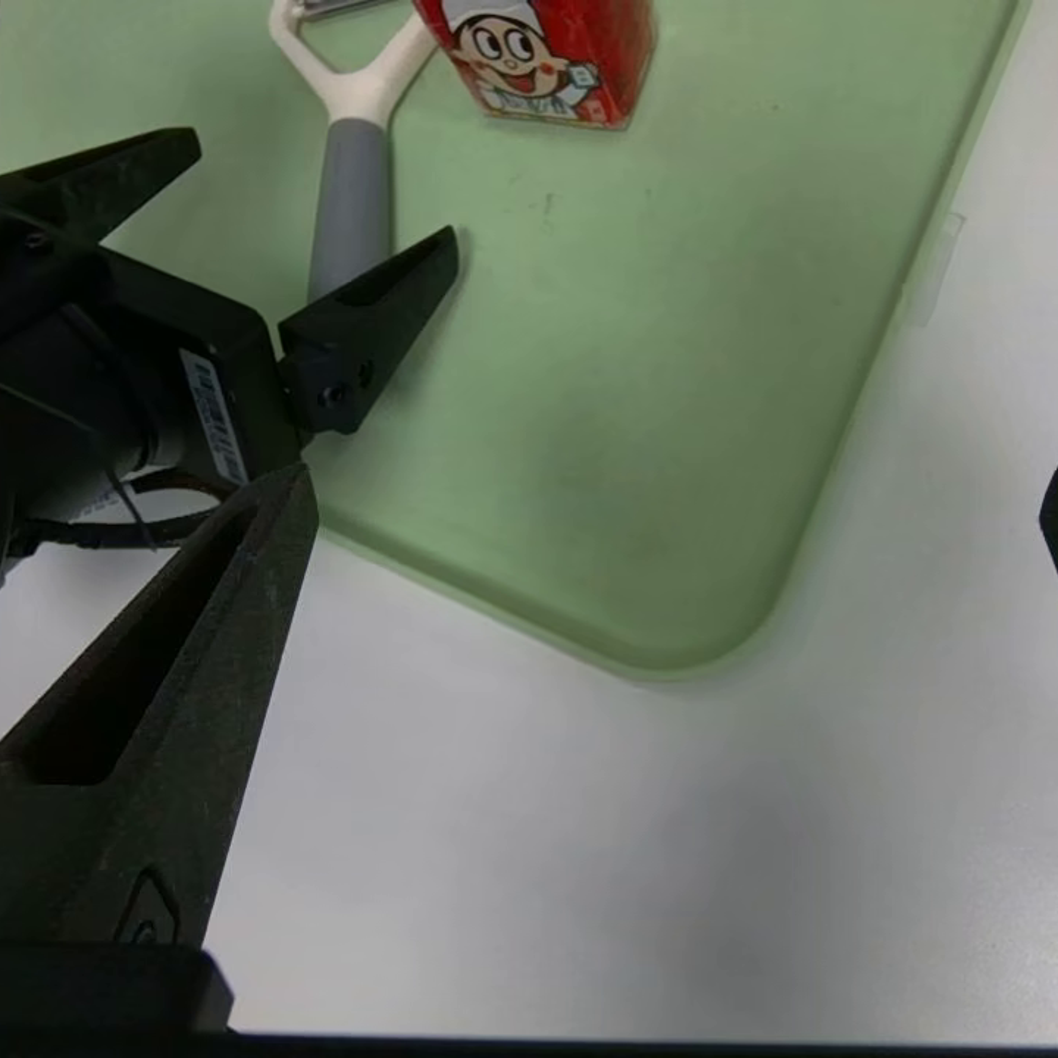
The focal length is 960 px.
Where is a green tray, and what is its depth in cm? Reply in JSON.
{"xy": [582, 465], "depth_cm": 26.2}
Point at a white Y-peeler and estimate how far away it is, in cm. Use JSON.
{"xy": [360, 93], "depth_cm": 28.6}
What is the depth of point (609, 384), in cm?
26.3
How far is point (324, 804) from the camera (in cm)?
27.4
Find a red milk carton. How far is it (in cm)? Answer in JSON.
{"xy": [550, 56], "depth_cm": 24.3}
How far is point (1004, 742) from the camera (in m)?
0.221
